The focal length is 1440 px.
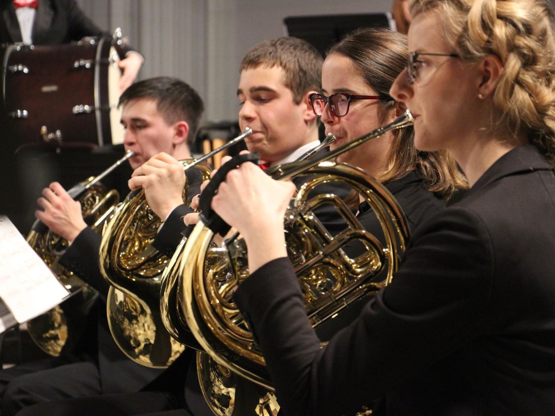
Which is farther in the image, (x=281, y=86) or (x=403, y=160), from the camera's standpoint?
(x=281, y=86)

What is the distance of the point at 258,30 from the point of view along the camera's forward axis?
12338 mm

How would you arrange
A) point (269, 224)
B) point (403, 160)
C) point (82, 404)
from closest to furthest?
point (269, 224) → point (403, 160) → point (82, 404)

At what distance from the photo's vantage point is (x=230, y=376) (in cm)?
275

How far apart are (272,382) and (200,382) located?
2.11 feet

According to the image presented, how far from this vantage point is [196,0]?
39.5 ft

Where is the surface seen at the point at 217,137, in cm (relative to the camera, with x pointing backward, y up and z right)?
(-921, 45, -38)

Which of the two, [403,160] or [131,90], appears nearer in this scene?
[403,160]

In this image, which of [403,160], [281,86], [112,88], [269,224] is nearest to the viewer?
[269,224]

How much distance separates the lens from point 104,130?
7.26m

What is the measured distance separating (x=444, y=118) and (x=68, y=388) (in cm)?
247

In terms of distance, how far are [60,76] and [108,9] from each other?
150 inches

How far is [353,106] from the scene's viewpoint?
322 centimetres

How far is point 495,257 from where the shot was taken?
186cm

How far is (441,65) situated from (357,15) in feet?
14.3

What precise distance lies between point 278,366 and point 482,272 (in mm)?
336

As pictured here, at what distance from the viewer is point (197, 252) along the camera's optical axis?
222 cm

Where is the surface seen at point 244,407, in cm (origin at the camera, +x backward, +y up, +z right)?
(-267, -37, -6)

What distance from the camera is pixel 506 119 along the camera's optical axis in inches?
83.8

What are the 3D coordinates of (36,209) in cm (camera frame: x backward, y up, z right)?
(-509, -1, -85)

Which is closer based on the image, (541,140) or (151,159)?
(541,140)

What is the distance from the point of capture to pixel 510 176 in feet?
6.78

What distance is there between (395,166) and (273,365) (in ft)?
3.90
